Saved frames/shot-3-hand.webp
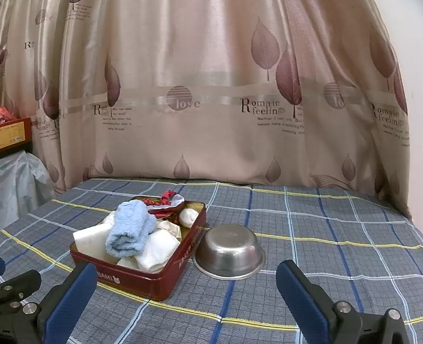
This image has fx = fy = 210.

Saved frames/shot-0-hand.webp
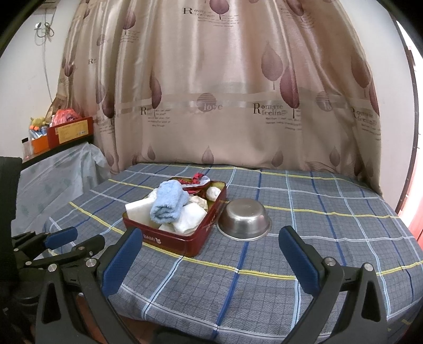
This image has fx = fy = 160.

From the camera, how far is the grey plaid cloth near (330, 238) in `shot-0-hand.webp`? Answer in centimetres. 27.2 cm.
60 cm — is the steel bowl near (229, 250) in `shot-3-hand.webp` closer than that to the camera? Yep.
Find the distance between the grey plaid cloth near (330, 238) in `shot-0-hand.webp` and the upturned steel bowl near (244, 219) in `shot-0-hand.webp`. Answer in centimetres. 20.8 cm.
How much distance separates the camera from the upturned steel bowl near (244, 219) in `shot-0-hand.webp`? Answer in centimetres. 31.6 cm.
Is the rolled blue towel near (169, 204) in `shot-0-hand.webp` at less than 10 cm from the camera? Nope.
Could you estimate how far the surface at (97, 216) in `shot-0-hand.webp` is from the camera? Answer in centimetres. 37.3 cm.
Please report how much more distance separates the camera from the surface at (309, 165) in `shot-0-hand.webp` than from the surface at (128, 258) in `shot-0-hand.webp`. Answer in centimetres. 50.3 cm.
